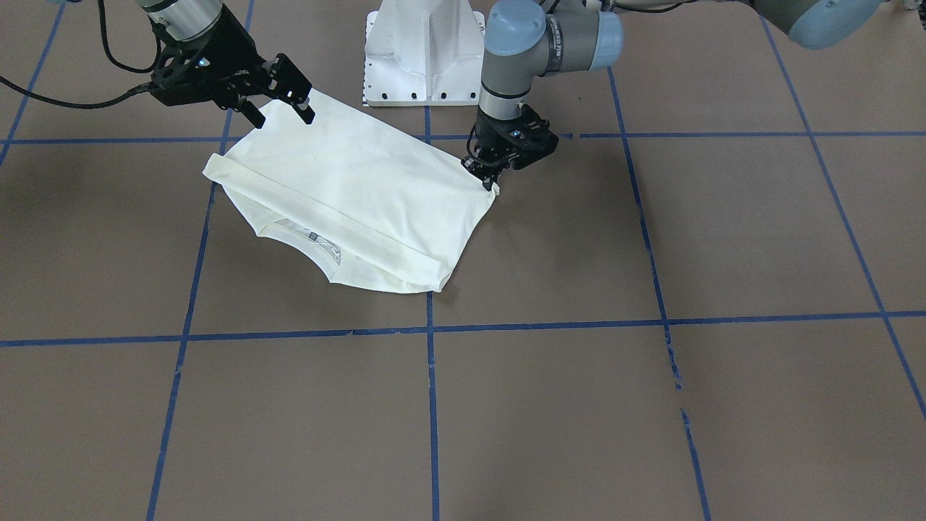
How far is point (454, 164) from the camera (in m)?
0.938
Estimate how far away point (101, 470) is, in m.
0.725
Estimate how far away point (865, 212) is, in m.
0.974
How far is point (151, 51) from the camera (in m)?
1.060
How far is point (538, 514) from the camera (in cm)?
72.5
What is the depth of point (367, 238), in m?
0.898
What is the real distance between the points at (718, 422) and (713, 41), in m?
0.858
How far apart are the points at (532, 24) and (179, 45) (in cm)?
42.1
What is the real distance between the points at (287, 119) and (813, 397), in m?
1.052
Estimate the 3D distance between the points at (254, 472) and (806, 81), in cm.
134.3
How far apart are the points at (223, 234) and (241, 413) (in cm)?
32.0
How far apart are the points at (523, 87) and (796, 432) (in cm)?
68.4
